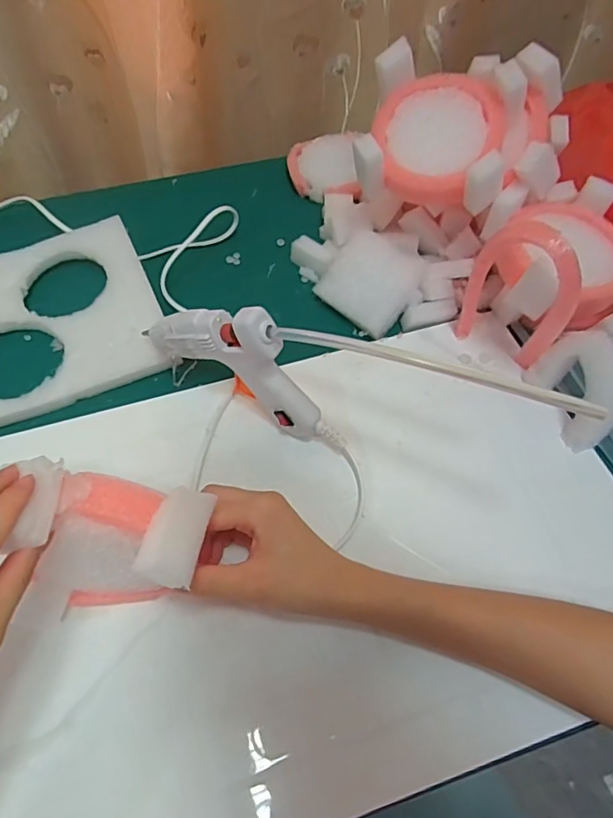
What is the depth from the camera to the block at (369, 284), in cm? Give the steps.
Edges: (416, 242), (355, 324)
True size across the line of sight ≈ 9.0 cm
Apparent size = √((416 − 355)² + (324 − 242)²) = 102 px
Focal length ≈ 520 px
Depth = focal length × true size / apparent size = 520 × 9.0 / 102 = 45.9 cm
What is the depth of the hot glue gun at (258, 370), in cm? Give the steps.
Edges: (149, 328), (316, 433)
True size across the line of sight ≈ 14.2 cm
Apparent size = √((316 − 149)² + (433 − 328)²) = 197 px
Depth = focal length × true size / apparent size = 520 × 14.2 / 197 = 37.5 cm
